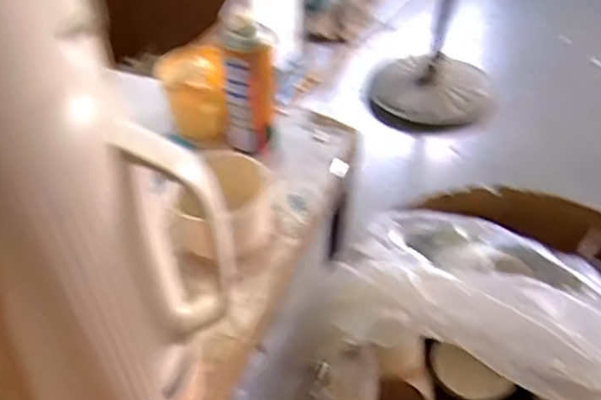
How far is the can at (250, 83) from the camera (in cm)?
73.6
